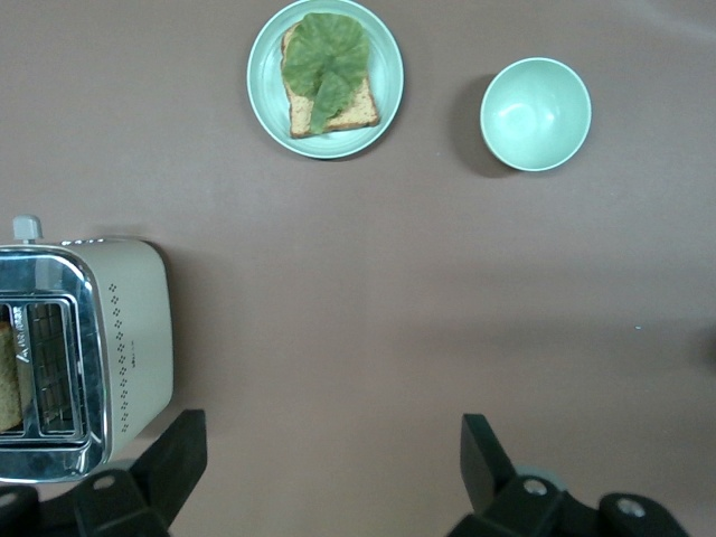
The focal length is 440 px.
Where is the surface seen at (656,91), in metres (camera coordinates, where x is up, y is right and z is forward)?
(0.244, 0.394, 0.574)

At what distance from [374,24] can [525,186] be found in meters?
0.29

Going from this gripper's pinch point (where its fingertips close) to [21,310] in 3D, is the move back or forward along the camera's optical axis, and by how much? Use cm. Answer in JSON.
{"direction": "forward", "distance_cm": 26.6}

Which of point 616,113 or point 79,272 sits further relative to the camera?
point 616,113

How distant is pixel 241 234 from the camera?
598 millimetres

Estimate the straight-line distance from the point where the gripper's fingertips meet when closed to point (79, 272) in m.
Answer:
0.38

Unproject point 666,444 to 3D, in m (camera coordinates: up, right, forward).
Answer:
(-0.254, 0.451, 0.636)

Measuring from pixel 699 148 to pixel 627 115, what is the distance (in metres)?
0.11

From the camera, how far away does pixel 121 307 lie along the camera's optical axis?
478mm

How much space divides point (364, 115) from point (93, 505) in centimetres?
52.9

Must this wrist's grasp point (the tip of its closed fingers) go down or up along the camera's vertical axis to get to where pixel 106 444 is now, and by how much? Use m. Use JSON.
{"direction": "down", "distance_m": 0.120}

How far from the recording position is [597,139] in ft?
1.91

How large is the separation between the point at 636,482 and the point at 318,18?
792 mm

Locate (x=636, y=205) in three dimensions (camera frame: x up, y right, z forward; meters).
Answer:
(0.094, 0.378, 0.593)

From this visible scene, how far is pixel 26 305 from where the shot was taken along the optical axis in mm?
430

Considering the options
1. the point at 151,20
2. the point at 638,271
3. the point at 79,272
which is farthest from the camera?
the point at 638,271

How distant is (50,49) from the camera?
0.57 m

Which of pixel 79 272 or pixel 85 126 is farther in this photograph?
pixel 85 126

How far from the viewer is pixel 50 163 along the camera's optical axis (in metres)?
0.58

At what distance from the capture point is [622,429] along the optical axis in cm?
63.3

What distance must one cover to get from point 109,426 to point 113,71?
1.477 ft

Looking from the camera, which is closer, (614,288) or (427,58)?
(427,58)

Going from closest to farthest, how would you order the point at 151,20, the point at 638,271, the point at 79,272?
the point at 79,272 → the point at 151,20 → the point at 638,271

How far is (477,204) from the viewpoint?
1.944 feet

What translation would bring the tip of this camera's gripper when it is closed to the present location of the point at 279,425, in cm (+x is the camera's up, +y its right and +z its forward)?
(-16.0, -11.0, 46.8)

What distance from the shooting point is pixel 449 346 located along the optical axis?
0.62 m

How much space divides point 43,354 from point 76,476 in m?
0.14
